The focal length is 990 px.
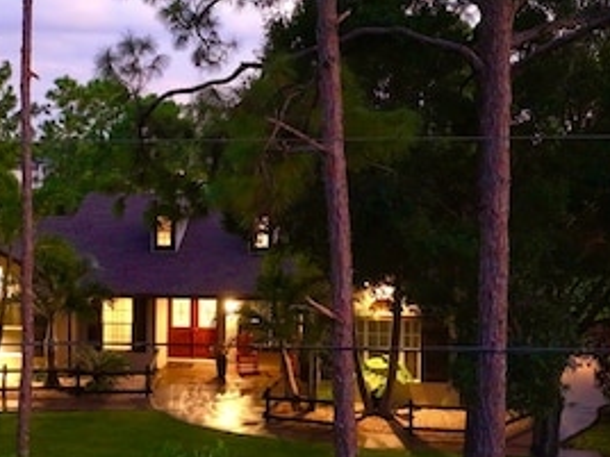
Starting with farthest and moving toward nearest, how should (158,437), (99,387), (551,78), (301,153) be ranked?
(99,387) > (158,437) > (551,78) > (301,153)

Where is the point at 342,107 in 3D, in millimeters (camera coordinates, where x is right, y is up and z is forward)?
(341, 1106, 8988)

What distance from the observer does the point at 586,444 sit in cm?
1603

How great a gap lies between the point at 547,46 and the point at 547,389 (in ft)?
11.8

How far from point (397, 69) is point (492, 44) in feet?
6.69

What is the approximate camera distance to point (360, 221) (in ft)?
34.6

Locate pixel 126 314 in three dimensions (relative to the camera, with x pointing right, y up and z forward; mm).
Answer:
(-3951, -1890, 21935)

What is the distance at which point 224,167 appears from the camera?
9.17 metres

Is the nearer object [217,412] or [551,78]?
[551,78]

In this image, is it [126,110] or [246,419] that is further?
[246,419]

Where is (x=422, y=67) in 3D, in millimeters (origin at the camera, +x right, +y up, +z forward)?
(1260, 1746, 10599)

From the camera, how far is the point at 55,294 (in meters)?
18.7

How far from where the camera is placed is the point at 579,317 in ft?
40.1

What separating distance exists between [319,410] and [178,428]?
246 centimetres

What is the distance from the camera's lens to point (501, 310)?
29.1ft

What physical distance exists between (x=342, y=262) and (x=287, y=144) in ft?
3.81

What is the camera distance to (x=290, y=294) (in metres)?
15.7

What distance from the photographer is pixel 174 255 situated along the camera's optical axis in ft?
69.8

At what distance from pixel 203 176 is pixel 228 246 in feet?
36.1

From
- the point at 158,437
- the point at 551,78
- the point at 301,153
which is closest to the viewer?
the point at 301,153

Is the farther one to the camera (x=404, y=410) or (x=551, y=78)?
(x=404, y=410)

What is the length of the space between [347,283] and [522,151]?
2916 mm

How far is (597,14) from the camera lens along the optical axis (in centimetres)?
966
